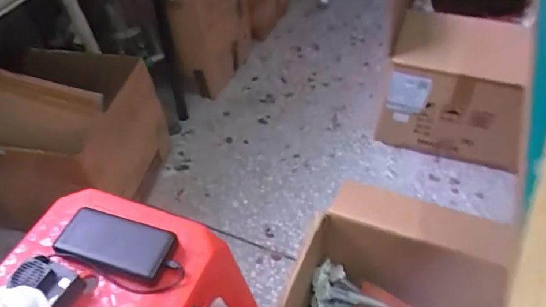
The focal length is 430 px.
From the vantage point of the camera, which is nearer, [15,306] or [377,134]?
[15,306]

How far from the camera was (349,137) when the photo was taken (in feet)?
4.467

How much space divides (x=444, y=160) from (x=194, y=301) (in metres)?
0.930

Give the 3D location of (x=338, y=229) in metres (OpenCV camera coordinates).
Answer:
(0.125, 0.146, 0.826)

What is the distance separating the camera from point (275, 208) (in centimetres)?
121.9

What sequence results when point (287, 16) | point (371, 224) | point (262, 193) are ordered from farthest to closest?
point (287, 16) > point (262, 193) > point (371, 224)

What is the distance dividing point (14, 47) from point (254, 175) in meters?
0.688

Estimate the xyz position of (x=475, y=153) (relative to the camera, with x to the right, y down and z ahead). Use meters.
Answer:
(0.577, -0.001, 1.235)

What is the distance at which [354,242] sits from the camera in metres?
0.847

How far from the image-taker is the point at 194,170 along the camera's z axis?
4.364ft

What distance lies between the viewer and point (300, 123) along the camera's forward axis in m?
1.441

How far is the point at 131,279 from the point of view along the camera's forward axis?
0.555 meters

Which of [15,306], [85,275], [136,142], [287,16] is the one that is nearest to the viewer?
[15,306]

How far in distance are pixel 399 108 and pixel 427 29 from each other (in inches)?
8.58

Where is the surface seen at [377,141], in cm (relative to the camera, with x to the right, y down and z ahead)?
(32.5, -3.7, 134.4)

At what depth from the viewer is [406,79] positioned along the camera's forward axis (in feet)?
3.638

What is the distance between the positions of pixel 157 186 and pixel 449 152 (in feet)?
2.769

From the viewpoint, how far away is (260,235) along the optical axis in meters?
1.145

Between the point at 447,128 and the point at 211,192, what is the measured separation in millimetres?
688

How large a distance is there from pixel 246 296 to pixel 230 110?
2.648 feet

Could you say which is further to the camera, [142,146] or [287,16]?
[287,16]

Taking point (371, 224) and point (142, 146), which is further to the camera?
point (142, 146)

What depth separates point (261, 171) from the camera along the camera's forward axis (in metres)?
1.280
